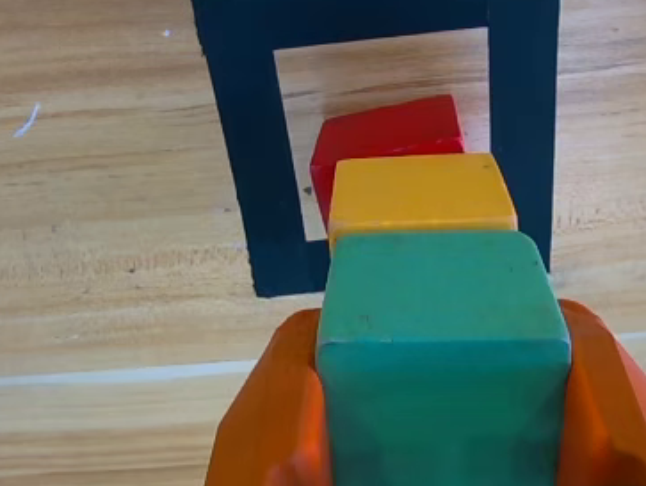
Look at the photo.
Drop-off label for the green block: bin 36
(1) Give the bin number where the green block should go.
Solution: Bin 36
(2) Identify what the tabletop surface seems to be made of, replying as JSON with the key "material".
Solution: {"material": "wood"}
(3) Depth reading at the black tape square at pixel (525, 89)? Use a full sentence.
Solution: The black tape square at pixel (525, 89) lies at roughly 20.7 cm from the camera.
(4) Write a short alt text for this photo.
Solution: Orange gripper fingers surround a green block, with yellow and red blocks beyond it near a black square outline on a tabletop.
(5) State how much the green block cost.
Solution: I can't tell the price of the green block from a photo.
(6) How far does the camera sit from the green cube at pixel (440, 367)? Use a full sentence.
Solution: The camera is separated from the green cube at pixel (440, 367) by 11.1 cm.
